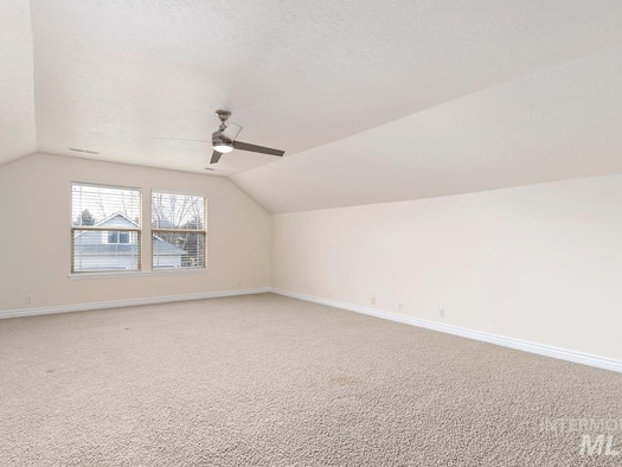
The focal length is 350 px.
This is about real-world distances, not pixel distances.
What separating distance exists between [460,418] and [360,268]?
3.62 m

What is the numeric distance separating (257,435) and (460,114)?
3.24 m

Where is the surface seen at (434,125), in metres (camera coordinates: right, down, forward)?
(1.28, -1.12, 3.70)

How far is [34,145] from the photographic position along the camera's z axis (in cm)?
484

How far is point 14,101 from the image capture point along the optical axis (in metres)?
3.21

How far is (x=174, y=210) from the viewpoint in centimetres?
677

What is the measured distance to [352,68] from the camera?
272 centimetres

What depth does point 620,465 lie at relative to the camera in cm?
198

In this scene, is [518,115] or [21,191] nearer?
[518,115]

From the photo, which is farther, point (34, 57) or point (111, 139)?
point (111, 139)

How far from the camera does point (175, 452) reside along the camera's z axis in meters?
2.04

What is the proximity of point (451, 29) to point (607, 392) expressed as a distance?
3.07m

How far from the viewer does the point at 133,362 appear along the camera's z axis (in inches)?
137

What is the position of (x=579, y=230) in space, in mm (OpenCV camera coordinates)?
(2754, -29, 3658)

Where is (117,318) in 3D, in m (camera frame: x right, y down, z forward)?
(-2.90, 1.27, 5.25)

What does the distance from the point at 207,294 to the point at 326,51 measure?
567cm

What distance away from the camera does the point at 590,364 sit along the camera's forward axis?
11.6 feet

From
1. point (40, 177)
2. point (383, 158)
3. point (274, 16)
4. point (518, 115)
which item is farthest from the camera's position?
point (40, 177)

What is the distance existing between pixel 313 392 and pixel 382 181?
3185mm

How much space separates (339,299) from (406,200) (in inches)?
86.7

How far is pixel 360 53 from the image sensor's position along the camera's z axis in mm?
2518

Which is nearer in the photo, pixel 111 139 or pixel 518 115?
pixel 518 115

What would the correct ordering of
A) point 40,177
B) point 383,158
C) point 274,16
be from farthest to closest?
point 40,177 → point 383,158 → point 274,16
